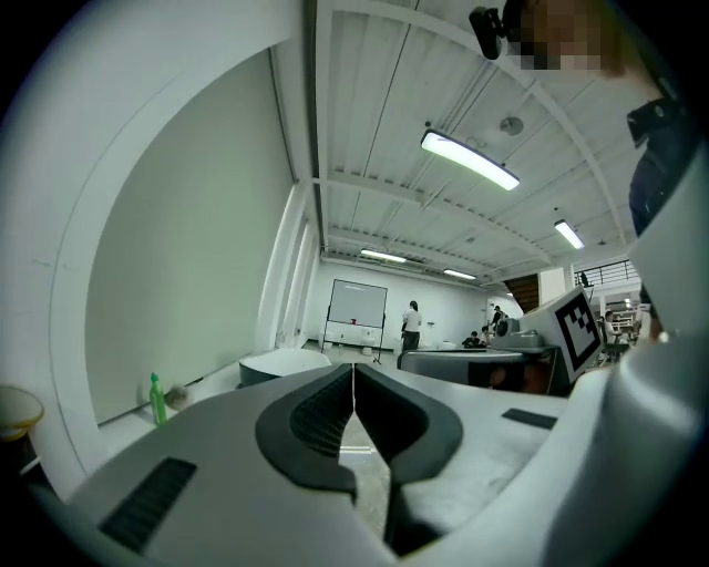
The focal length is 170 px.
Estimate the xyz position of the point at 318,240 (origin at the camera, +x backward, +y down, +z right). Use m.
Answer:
(-4.034, -1.048, -0.876)

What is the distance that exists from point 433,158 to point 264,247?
223.5 cm

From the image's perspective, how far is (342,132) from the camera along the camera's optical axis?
153.1 cm

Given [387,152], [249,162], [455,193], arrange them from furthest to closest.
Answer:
1. [455,193]
2. [387,152]
3. [249,162]

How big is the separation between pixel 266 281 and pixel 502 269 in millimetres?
6386

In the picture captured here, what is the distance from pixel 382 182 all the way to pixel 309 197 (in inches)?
45.66

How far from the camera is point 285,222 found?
1885mm

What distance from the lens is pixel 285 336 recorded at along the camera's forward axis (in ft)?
8.728

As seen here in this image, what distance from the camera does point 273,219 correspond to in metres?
1.604

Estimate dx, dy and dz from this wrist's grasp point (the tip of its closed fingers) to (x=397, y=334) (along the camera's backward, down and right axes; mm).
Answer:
(-4675, 1505, 1285)

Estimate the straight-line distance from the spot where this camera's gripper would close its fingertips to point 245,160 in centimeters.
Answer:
138.5

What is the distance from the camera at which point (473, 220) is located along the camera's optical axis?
8.012ft

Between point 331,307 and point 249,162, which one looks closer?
point 249,162

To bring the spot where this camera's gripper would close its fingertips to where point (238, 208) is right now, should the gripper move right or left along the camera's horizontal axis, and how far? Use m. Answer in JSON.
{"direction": "left", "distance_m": 0.816}

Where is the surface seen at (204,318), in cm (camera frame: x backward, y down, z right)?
(-82.5, 22.1, -92.9)

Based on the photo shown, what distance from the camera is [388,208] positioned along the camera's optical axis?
2.901 metres

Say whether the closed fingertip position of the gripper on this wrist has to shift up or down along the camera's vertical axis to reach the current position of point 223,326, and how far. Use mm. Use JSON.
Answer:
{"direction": "down", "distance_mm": 269}

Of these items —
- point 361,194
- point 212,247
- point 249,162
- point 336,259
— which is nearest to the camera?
point 212,247

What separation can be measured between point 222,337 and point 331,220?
127.36 inches

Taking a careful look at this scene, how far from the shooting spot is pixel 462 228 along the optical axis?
3005mm

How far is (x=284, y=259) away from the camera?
1.834 m

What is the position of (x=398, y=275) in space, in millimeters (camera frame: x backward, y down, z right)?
(-4896, -233, 1328)

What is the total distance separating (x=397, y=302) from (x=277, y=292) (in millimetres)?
3788

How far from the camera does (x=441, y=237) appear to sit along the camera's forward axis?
11.689ft

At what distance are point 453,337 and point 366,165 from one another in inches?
215.56

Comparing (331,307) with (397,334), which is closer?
(331,307)
